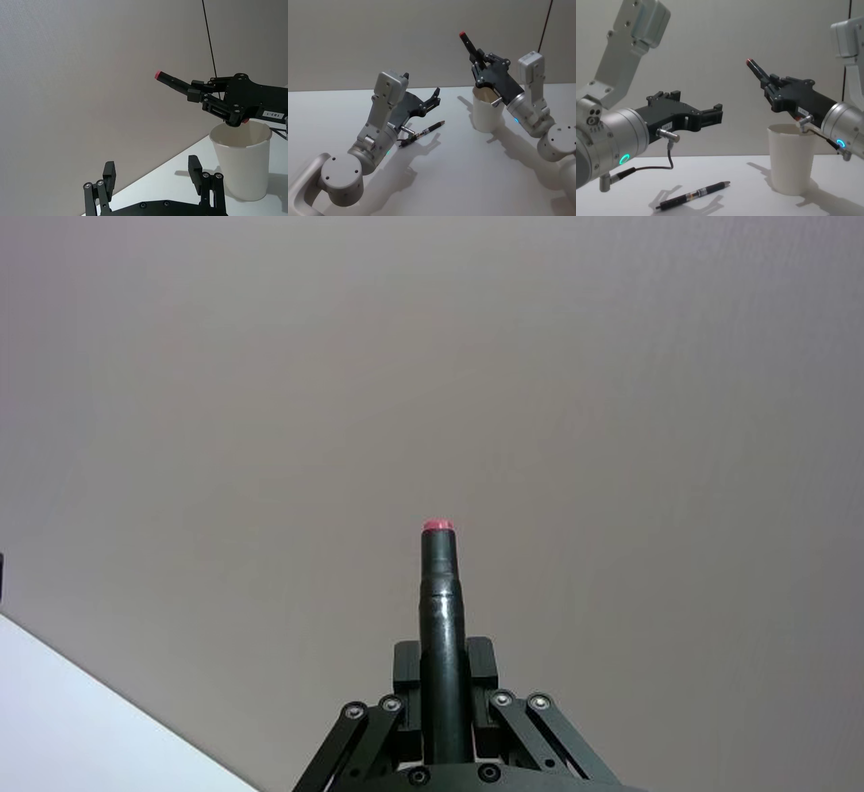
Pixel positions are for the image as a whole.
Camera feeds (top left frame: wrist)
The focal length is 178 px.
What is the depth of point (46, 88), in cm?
30.2
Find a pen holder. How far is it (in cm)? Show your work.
Pixel: (242, 166)
Opposite edges: (217, 158), (268, 162)
Apparent size = sqrt((268 - 217)^2 + (162 - 158)^2) = 51 px
Actual size ≈ 7.2 cm
Depth = focal length * actual size / apparent size = 178 * 7.2 / 51 = 25.1 cm
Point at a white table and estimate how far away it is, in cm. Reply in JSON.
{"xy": [167, 179], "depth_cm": 38.3}
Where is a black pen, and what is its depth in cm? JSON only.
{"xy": [174, 82], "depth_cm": 25.0}
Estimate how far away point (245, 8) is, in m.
0.50
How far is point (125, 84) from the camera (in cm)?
36.9
